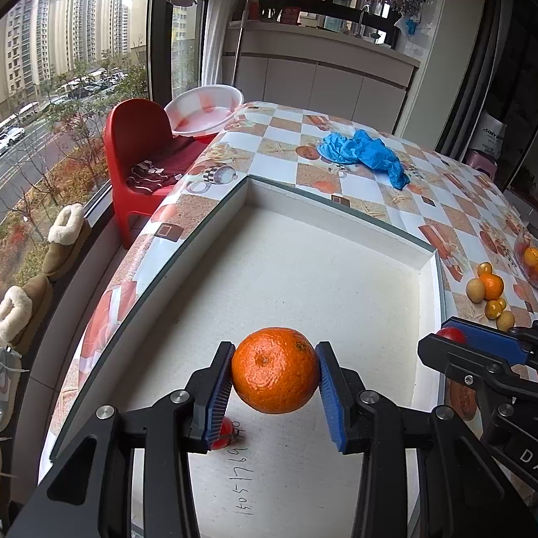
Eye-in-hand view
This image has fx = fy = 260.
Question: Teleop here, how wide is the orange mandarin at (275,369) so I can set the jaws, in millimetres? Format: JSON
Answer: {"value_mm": 36}

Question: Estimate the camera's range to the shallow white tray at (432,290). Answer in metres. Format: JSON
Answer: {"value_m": 0.203}

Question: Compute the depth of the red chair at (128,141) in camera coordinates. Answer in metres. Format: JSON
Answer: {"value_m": 0.630}

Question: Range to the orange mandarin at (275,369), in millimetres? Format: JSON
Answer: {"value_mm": 94}

